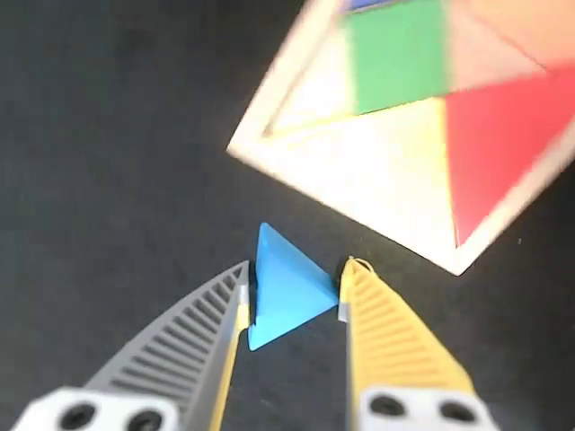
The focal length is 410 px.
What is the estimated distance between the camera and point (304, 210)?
0.185 m

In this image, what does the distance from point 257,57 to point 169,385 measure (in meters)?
0.124

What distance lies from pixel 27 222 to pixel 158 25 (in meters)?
0.114

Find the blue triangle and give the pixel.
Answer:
(286,291)

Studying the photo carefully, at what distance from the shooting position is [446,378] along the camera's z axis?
80 millimetres

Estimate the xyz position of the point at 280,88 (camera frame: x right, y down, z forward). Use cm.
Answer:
(0.1, -4.8, 16.0)

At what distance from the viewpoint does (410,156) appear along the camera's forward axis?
0.559ft

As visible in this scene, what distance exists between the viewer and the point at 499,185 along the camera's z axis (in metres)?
0.174

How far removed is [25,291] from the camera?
21.5 cm

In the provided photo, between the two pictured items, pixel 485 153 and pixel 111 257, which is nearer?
pixel 485 153

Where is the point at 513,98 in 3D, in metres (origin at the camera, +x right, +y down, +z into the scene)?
(0.091, -0.043, 0.159)

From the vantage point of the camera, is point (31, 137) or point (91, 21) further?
point (31, 137)

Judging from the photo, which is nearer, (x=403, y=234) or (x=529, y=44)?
(x=529, y=44)

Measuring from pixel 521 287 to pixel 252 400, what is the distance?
155 mm

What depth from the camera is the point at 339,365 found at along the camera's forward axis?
0.222 meters

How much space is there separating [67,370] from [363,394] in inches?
8.62

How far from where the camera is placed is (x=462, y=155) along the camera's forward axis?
169 millimetres

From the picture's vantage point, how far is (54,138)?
178 mm
